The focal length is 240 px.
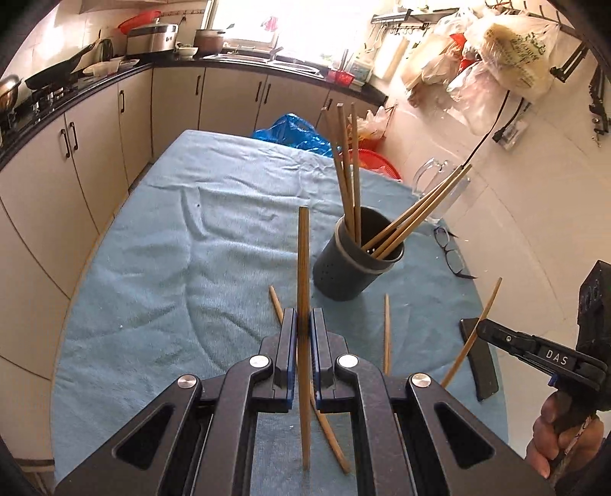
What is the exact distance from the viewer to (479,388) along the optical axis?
262 millimetres

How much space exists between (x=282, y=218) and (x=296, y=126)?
0.628m

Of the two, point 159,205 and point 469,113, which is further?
point 469,113

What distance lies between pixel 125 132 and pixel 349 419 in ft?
4.859

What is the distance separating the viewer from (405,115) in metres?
0.954

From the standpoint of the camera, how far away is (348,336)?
27.4cm

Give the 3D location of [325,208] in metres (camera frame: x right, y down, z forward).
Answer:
(0.038, -0.081, 0.412)

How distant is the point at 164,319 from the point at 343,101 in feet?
4.632

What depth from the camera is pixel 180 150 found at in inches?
15.67

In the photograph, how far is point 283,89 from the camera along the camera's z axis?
1095 millimetres

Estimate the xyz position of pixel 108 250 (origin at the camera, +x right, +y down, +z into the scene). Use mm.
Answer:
(-257, -5, 229)

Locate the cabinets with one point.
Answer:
[57, 160]

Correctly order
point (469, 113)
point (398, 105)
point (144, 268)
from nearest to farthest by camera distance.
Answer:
point (144, 268), point (469, 113), point (398, 105)

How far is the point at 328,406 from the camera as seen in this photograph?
0.209 ft

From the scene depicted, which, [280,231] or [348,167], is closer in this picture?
[348,167]

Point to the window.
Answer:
(244, 23)

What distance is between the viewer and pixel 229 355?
217mm

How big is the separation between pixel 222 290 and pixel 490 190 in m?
0.736

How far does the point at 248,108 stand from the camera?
116.6 cm
